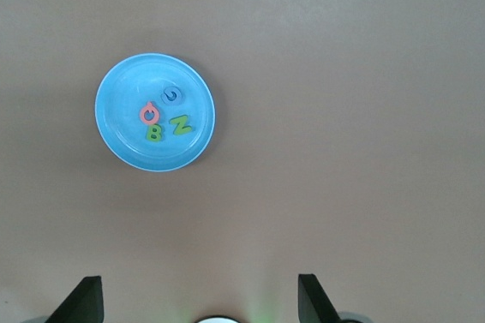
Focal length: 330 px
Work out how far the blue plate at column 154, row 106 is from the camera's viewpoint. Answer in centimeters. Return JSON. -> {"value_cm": 56.1}
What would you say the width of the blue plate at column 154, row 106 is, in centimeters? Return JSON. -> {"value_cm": 19.6}
